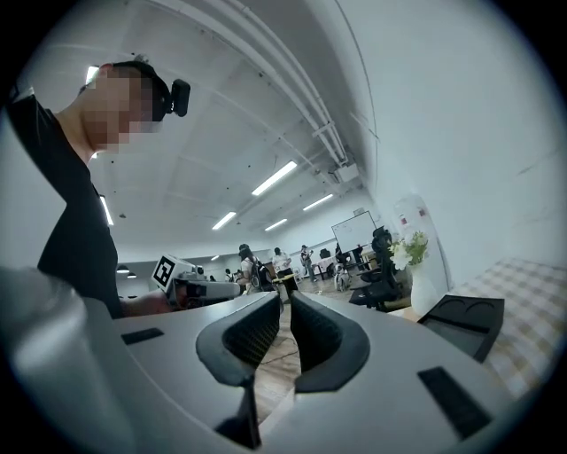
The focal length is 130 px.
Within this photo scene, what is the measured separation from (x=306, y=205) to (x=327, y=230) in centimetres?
136.8

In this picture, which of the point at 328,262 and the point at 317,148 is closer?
the point at 317,148

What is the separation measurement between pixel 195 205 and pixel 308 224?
4.441m

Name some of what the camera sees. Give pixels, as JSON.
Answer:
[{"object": "black lid", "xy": [462, 322]}]

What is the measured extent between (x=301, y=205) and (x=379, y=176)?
364.3 centimetres

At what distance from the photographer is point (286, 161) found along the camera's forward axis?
3428mm

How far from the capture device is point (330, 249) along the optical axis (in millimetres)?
5363

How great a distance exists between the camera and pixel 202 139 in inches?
85.60

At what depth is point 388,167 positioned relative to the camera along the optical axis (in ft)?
4.898

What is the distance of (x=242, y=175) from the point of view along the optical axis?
3.474 meters

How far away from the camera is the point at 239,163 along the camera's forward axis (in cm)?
309.0

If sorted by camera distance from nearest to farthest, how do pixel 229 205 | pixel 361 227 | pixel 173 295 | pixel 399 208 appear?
pixel 173 295 → pixel 399 208 → pixel 361 227 → pixel 229 205

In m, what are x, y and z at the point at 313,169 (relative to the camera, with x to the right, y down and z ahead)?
(0.885, -1.737, 3.878)

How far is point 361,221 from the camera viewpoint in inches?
139.24

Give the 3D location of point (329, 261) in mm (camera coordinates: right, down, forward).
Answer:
(1780, 1380, 5082)

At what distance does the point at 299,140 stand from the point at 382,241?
2.801 m

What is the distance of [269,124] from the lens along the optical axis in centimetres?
234.0

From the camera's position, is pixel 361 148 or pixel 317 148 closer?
pixel 361 148
